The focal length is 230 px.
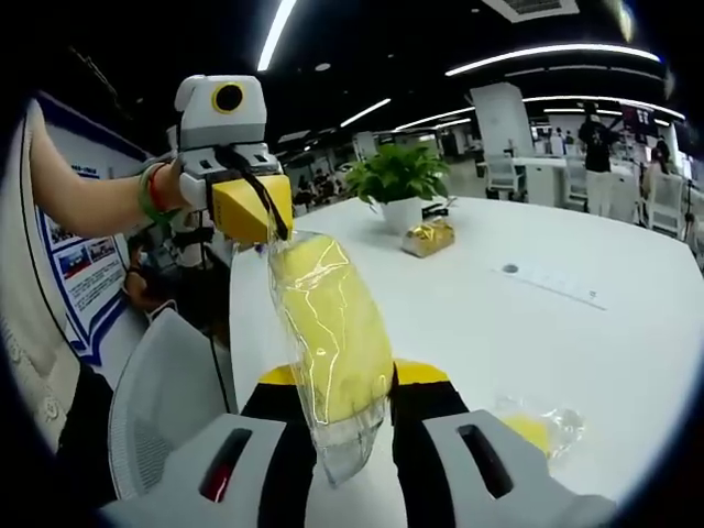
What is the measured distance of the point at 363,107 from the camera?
4.617m

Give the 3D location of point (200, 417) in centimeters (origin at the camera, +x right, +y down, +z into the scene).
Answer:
(-24.1, 24.9, 24.2)

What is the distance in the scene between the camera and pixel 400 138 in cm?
504.7

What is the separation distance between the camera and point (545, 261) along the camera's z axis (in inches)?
16.23

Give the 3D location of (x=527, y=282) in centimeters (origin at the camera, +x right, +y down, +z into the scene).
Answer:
(35.4, 4.5, 37.7)

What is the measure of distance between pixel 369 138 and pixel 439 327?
578.9 centimetres

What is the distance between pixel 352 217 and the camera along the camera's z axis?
1.303 metres

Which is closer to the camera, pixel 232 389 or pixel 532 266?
pixel 232 389

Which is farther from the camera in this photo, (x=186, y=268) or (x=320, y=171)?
(x=320, y=171)

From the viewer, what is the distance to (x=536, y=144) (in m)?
3.378

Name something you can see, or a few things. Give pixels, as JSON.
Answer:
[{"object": "white table", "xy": [572, 330]}]

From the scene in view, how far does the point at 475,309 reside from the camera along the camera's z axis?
367mm

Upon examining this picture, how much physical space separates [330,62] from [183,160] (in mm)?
3955

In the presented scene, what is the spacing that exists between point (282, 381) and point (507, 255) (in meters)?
0.584

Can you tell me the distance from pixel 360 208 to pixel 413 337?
4.005 ft

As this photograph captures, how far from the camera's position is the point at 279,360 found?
0.379 metres

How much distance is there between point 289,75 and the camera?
278.0 cm

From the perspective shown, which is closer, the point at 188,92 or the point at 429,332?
the point at 188,92
